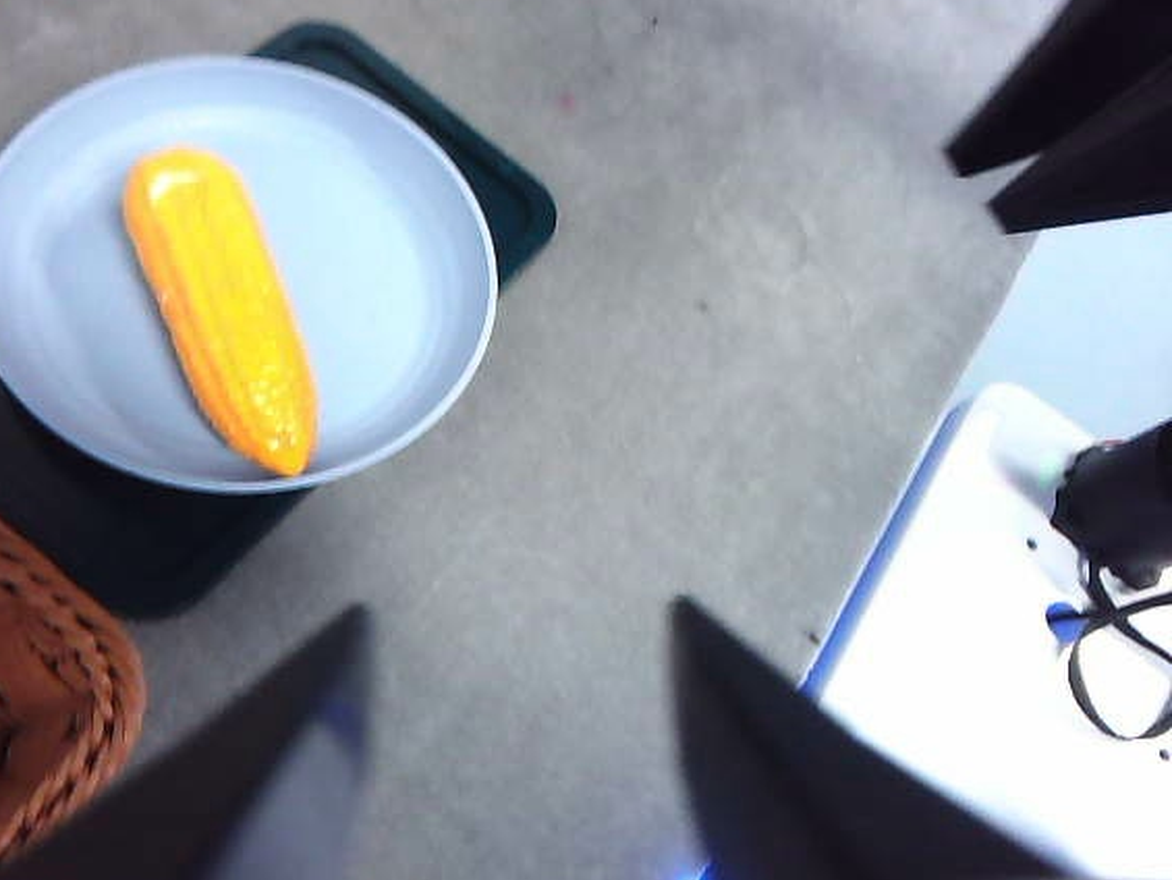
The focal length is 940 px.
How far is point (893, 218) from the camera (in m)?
0.532
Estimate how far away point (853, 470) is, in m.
0.453
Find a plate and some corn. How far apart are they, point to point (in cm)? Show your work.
Plate: at (54, 345), depth ≈ 36.1 cm
Corn: at (220, 337), depth ≈ 35.2 cm
Gap across the image ≈ 6.6 cm
Depth gap = 36.1 - 35.2 = 0.9 cm
Total distance = sqrt(gap across the image^2 + depth gap^2) = sqrt(6.6^2 + 0.9^2) = 6.7 cm
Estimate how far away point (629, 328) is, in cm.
45.4
